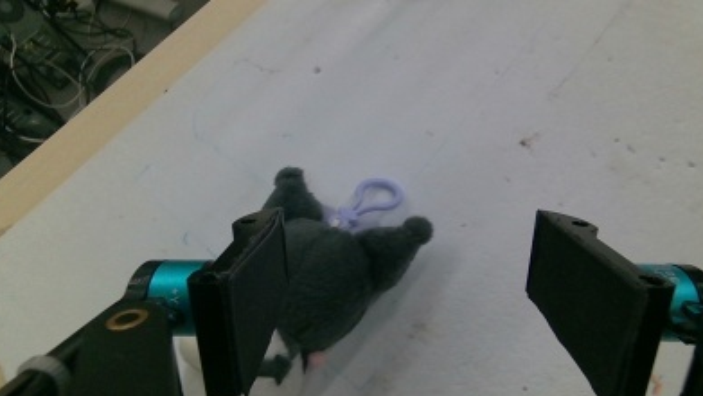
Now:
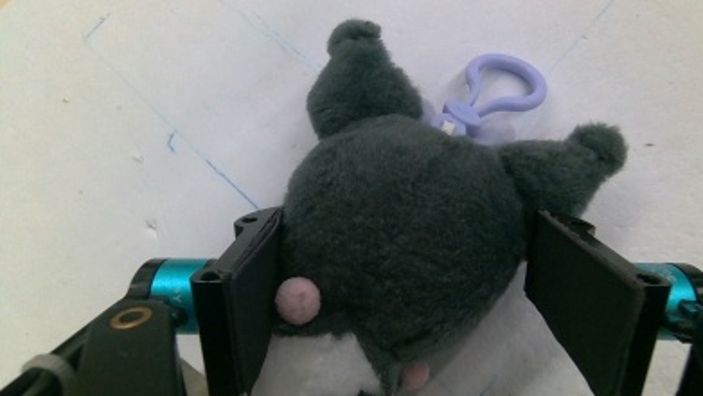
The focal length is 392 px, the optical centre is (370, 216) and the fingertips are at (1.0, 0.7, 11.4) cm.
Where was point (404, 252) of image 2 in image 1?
[297, 282]
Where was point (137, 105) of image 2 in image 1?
[166, 217]
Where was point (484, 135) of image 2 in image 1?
[359, 225]
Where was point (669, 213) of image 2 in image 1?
[475, 264]
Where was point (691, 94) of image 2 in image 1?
[485, 195]
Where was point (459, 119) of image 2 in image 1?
[345, 217]
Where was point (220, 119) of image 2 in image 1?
[216, 223]
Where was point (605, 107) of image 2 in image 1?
[438, 205]
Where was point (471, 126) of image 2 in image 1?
[352, 220]
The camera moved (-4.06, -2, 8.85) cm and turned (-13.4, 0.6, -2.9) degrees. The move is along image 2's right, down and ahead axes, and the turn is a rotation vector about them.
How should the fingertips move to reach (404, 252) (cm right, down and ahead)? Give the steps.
Match in image 1: (297, 282)
Lens distortion: small
Corrected for the turn = (297, 282) rotated by (13.4, -0.6, 2.9) degrees = (293, 186)
Parallax in x = 293 - 404 = -111 px
Pixels from centre = 293 - 370 = -77 px
Depth = (focal length * move right - pixels from centre * move ahead) / parallax = (392 * (-4.06) - (-77) * 8.85) / (-111) = (-1591.52 - (-681.45)) / (-111) = -910.07 / (-111) = 8.2 cm
Right of the camera = (x - centre x) * depth / focal length = (404 - 370) * 8.2 / 392 = 0.7 cm
Down from the camera = (y - centre y) * depth / focal length = (252 - 216) * 8.2 / 392 = 0.8 cm
Offset = (right, down, depth) - fingertips = (0.7, 0.8, 8.2) - (1.0, 0.7, 11.4) = (-0.3, 0.1, -3.2) cm
Would closing now pinch that exact spot? maybe
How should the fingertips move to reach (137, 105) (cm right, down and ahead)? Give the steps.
Match in image 1: (166, 217)
Lens distortion: small
Corrected for the turn = (166, 217) rotated by (13.4, -0.6, 2.9) degrees = (157, 112)
Parallax in x = 157 - 137 = 20 px
Pixels from centre = 157 - 370 = -213 px
Depth = (focal length * move right - pixels from centre * move ahead) / parallax = (392 * (-4.06) - (-213) * 8.85) / 20 = (-1591.52 - (-1885.05)) / 20 = 293.53 / 20 = 14.7 cm
Right of the camera = (x - centre x) * depth / focal length = (137 - 370) * 14.7 / 392 = -8.7 cm
Down from the camera = (y - centre y) * depth / focal length = (105 - 216) * 14.7 / 392 = -4.2 cm
Offset = (right, down, depth) - fingertips = (-8.7, -4.2, 14.7) - (1.0, 0.7, 11.4) = (-9.7, -4.9, 3.3) cm
Would closing now pinch that exact spot? no
